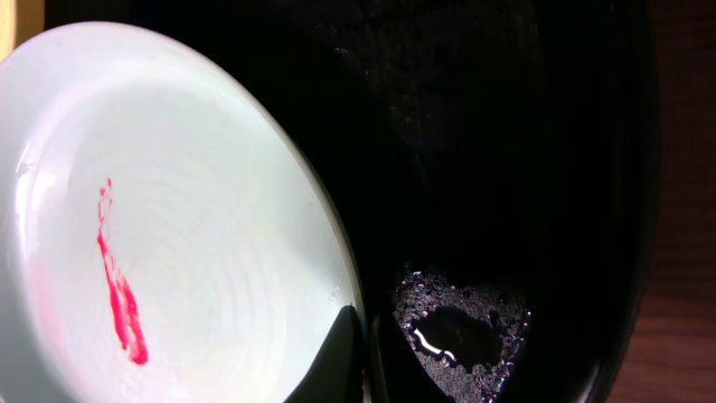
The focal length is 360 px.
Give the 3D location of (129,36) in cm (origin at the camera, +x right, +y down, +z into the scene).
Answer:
(-7.2, -5.2, 11.5)

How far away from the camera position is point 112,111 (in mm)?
127

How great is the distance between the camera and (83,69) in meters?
0.12

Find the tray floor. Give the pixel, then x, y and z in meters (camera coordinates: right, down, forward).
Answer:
(459, 329), at (0.034, 0.042, 0.118)

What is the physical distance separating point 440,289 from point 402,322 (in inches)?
0.71

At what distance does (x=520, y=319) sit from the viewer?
0.366 feet

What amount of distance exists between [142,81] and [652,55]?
0.15 m

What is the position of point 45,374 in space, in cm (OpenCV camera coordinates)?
(-13.2, 7.5, 15.4)

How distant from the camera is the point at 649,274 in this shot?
0.336 feet

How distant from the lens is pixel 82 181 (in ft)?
0.45

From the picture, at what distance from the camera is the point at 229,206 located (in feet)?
0.40

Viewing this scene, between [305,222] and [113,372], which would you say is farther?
[113,372]

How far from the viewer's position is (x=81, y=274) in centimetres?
14.5

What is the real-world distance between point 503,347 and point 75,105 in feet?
0.56

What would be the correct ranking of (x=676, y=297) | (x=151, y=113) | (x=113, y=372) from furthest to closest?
(x=113, y=372) > (x=151, y=113) > (x=676, y=297)

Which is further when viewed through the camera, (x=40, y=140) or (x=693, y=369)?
(x=40, y=140)

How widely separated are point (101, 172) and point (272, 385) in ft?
0.33

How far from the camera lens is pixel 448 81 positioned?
10.7 centimetres
